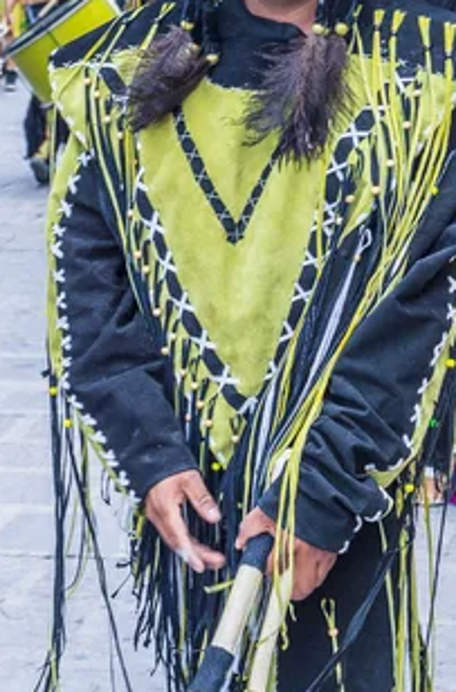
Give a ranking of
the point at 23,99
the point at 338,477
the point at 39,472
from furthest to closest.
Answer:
the point at 23,99
the point at 39,472
the point at 338,477

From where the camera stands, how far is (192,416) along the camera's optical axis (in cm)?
272

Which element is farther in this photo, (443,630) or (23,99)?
(23,99)

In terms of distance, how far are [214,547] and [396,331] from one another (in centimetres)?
41

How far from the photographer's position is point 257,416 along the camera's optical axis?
2678 millimetres

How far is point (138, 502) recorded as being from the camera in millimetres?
2720

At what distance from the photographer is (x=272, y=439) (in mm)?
2652

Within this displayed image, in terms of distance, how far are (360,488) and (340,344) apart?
0.20 meters

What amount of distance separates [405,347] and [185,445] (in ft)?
1.12

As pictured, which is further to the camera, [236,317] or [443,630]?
[443,630]

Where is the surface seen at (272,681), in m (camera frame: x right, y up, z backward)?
(0.06, -0.45, -2.67)

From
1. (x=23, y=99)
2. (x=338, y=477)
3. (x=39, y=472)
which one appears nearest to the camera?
(x=338, y=477)

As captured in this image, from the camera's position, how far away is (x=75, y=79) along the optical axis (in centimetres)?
284

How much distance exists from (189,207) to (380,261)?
286mm

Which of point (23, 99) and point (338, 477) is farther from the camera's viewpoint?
point (23, 99)

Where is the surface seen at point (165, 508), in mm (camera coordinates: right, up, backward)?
(-84, -218, -2658)

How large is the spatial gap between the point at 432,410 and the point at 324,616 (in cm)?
31

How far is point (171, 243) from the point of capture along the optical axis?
2732 mm

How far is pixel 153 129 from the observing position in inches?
108

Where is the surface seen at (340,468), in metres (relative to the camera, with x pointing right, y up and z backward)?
(0.14, -0.15, -2.51)

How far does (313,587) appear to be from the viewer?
8.42 ft

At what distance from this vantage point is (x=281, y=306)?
8.77 feet

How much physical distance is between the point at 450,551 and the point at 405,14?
255cm
